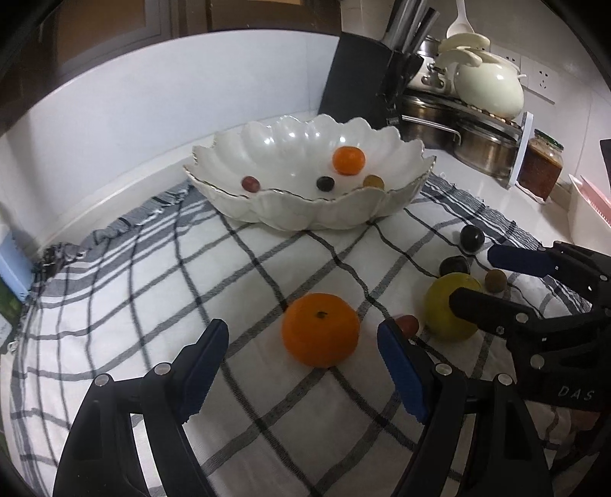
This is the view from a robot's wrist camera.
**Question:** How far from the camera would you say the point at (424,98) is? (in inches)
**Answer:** approximately 13.7 inches

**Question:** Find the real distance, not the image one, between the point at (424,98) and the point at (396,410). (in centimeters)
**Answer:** approximately 51.7 centimeters

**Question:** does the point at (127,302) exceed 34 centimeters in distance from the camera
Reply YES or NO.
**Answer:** NO

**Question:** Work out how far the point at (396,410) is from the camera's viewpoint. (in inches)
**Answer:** approximately 4.4 inches

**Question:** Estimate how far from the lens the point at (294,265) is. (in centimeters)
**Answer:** approximately 19.9 centimeters

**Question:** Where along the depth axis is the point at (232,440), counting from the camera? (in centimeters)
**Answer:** approximately 10.3 centimeters

